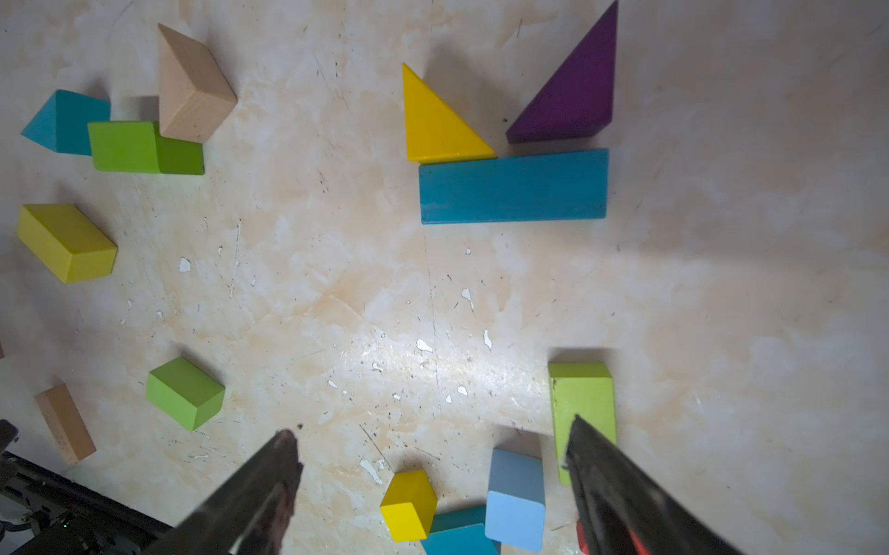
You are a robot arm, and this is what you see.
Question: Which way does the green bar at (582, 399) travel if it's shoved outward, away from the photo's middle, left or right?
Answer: right

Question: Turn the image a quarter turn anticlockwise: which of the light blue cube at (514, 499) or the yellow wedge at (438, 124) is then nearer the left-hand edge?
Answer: the yellow wedge

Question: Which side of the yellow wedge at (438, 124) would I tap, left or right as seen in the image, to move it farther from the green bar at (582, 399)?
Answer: right

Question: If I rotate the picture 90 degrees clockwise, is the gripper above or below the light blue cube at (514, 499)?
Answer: above

